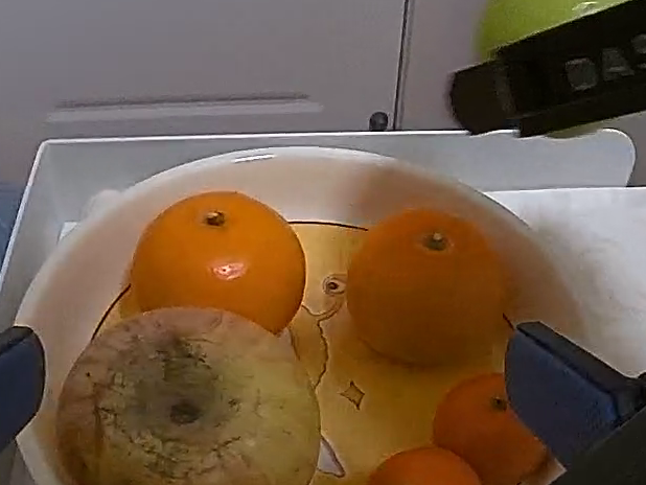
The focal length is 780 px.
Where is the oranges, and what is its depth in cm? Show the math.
Location: (218, 260)
Edges: (137, 245), (306, 270)
Size in pixels = sqrt((306 - 137)^2 + (270 - 245)^2) = 171 px
Actual size ≈ 5.7 cm
Distance from the camera = focal length * actual size / size in pixels = 780 * 5.7 / 171 = 26.0 cm
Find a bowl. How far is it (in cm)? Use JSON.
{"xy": [537, 260], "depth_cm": 27.1}
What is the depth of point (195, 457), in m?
0.180
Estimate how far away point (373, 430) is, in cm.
24.8
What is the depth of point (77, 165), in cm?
31.7
